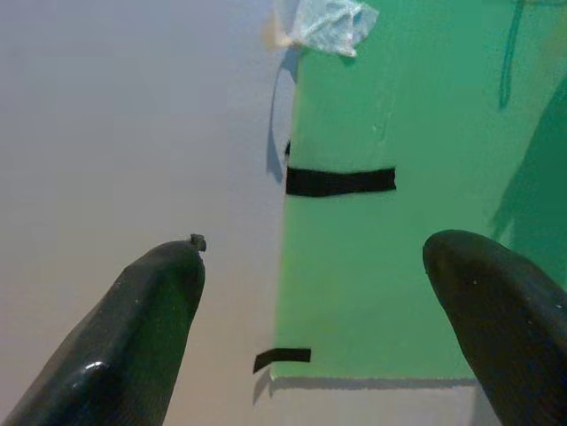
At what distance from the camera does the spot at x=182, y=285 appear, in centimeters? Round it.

Around 8 cm.

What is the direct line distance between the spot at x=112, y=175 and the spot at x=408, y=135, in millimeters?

Around 176 mm.

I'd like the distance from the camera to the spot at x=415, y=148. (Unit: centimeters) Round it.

Around 21 cm.

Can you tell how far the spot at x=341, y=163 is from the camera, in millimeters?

Around 212 mm.

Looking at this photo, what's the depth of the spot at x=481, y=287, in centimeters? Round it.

Around 7 cm.

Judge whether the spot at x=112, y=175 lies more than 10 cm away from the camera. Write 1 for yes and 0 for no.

1

